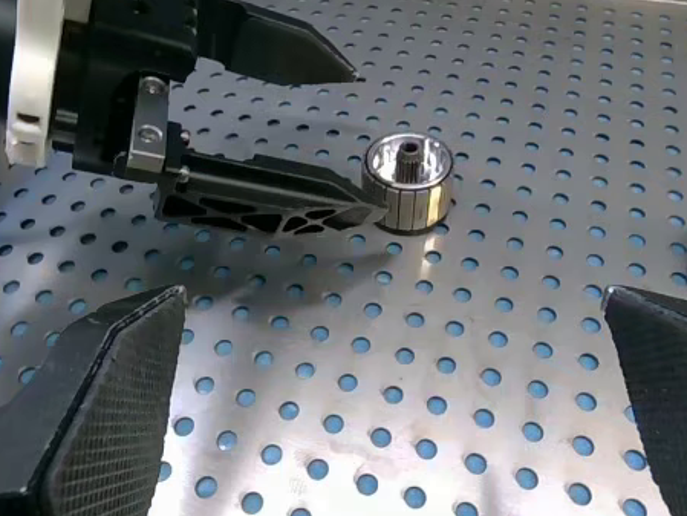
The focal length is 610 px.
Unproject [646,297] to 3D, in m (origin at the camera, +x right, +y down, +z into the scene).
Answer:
(0.046, 0.006, 0.093)

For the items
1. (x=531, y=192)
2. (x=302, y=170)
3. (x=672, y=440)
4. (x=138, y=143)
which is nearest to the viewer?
(x=672, y=440)

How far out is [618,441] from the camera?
19.2 centimetres

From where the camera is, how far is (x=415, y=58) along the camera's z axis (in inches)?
12.69

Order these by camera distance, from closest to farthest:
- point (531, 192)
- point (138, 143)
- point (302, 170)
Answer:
1. point (138, 143)
2. point (302, 170)
3. point (531, 192)

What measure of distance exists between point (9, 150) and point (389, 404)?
0.139 m

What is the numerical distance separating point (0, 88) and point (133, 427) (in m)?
0.126

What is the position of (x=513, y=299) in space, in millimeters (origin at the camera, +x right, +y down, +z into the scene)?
(63, 15, 226)

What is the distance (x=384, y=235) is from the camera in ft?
0.807

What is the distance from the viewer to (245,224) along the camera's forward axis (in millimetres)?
217

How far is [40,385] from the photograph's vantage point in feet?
0.219

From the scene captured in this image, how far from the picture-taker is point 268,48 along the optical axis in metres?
0.234

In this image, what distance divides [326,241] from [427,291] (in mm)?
45

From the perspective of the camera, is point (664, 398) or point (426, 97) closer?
point (664, 398)

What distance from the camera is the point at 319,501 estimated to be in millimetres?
181

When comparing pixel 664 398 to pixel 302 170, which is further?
pixel 302 170

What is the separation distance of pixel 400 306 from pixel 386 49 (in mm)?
169

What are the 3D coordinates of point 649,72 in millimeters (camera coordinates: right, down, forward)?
(156, -94, 307)

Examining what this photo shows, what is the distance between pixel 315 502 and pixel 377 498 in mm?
18

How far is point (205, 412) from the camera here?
19.9 centimetres

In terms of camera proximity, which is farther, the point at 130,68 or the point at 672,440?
the point at 130,68

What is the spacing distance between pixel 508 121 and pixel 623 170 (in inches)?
2.20

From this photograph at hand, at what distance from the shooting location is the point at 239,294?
22.9 cm
